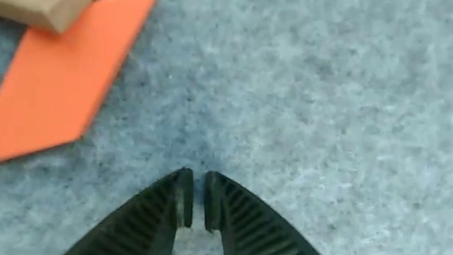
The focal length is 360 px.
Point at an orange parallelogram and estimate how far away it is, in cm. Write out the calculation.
Position in the image: (59, 77)
Edges: (16, 54), (101, 99)
Size in pixels = sqrt((101 - 16)^2 + (99 - 54)^2) = 96 px
Actual size: about 2.5 cm
Depth = focal length * actual size / size in pixels = 360 * 2.5 / 96 = 9.4 cm
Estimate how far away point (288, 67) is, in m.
0.11
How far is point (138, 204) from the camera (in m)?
0.10
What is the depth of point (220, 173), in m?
0.12
